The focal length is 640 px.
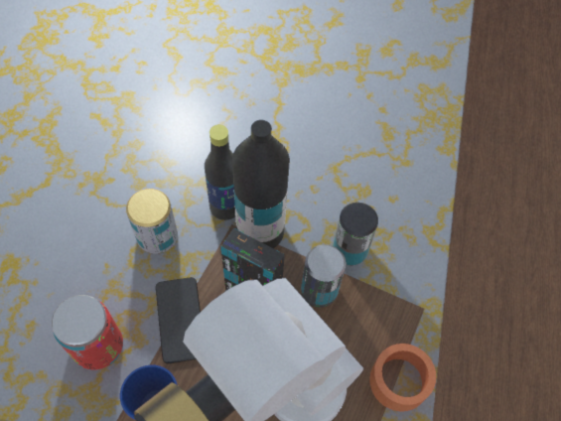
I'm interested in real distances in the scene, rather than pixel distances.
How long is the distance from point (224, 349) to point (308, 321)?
140 millimetres

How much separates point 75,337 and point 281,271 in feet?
1.051

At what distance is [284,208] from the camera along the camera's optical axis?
1071mm

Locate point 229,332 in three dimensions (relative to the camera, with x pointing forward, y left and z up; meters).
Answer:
(0.601, 0.048, -0.115)

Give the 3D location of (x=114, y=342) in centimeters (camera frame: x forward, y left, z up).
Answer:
(100.8, 26.2, -20.8)

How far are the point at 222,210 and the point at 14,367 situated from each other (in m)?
0.433

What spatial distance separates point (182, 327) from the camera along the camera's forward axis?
1.076 meters

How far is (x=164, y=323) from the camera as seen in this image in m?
1.078

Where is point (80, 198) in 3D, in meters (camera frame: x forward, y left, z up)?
(1.204, 0.372, 0.022)

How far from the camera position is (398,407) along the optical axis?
1.003 m

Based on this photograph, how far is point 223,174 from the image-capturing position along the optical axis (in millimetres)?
1063

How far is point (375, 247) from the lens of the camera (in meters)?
1.172

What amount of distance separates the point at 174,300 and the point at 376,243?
0.382 meters

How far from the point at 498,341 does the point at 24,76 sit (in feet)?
5.170

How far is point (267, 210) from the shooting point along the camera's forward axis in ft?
3.384

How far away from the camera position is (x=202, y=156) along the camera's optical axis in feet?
4.133

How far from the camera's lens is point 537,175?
92.73 inches
